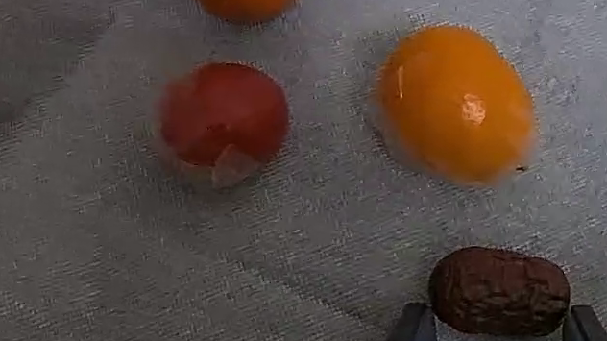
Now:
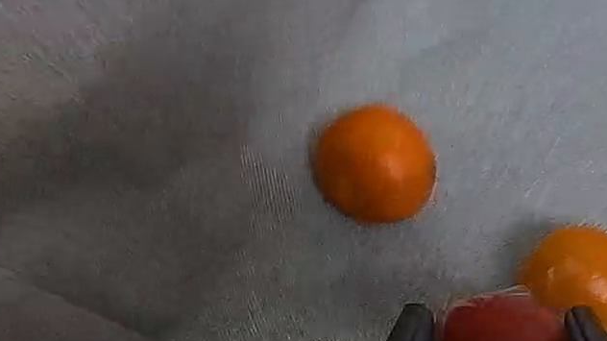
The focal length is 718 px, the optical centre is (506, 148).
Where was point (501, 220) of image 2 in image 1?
[377, 29]
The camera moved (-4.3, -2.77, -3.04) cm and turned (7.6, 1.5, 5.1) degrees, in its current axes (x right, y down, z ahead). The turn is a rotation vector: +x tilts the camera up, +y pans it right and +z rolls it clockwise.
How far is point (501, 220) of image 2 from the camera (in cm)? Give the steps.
Match in image 1: (377, 29)
Lens distortion: small
Corrected for the turn = (377, 29) rotated by (-7.6, -1.5, -5.1) degrees = (353, 137)
Disparity in x = 353 - 501 = -148 px
Pixels from centre = 353 - 506 = -153 px
Depth = (focal length * move right - pixels from centre * move ahead) / disparity = (718 * (-4.3) - (-153) * (-3.04)) / (-148) = (-3087.4 - 465.12) / (-148) = -3552.52 / (-148) = 24.0 cm
